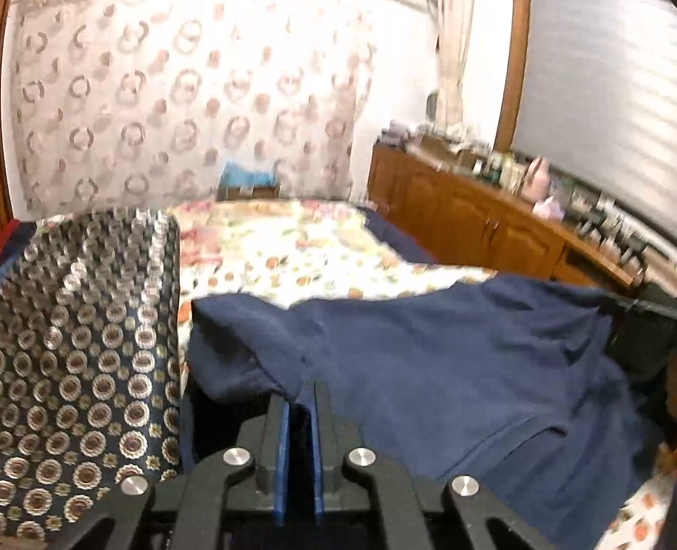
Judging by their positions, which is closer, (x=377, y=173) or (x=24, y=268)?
(x=24, y=268)

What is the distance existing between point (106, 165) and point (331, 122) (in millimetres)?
1430

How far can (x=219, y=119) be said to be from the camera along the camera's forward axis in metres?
1.74

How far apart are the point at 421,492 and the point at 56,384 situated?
21.2 cm

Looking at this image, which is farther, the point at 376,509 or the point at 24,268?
the point at 24,268

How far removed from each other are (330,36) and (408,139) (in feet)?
2.77

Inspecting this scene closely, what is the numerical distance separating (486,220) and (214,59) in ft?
5.65

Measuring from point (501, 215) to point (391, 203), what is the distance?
907 millimetres

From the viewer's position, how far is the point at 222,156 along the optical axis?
6.107ft

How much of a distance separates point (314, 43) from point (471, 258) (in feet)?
5.18

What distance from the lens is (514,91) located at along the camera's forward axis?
5.289ft

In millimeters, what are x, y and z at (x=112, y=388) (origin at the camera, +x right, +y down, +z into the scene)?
(-135, 66, 157)

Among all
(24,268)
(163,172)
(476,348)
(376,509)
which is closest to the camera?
(376,509)

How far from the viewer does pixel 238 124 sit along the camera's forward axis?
1810 millimetres

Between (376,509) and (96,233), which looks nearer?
(376,509)

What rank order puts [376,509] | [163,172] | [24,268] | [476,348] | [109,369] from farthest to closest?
[163,172]
[476,348]
[24,268]
[109,369]
[376,509]

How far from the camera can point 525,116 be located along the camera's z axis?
1629 mm

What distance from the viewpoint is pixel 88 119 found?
1338 millimetres

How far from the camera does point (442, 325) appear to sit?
343 millimetres

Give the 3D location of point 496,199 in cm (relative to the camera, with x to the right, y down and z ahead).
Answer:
(76.0, -37.2, 143.5)

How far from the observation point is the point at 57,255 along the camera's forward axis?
0.22 m

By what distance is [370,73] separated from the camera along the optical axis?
195.8cm

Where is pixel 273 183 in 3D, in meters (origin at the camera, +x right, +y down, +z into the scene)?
(-0.390, -0.567, 1.959)
